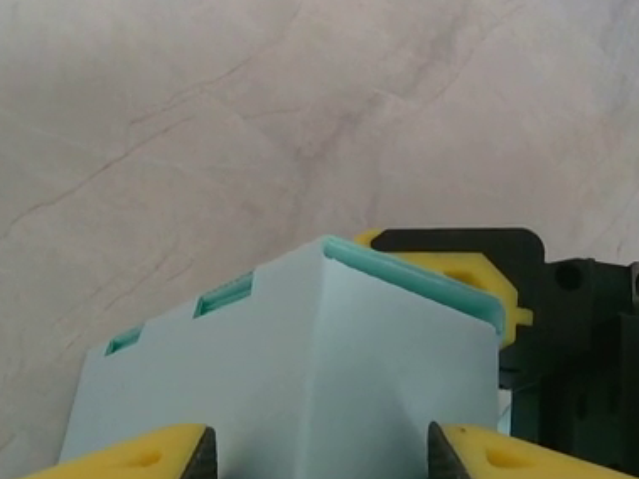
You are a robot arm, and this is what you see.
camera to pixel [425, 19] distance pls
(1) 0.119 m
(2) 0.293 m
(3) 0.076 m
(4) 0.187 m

2

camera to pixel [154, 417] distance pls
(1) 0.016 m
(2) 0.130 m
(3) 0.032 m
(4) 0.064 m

2

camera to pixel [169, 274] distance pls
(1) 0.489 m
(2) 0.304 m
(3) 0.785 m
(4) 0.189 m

4

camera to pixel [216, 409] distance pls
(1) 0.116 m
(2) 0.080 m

1

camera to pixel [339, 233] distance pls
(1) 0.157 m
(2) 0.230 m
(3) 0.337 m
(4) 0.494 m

2

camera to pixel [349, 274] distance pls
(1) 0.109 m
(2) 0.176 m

1

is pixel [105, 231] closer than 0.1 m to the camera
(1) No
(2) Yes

1

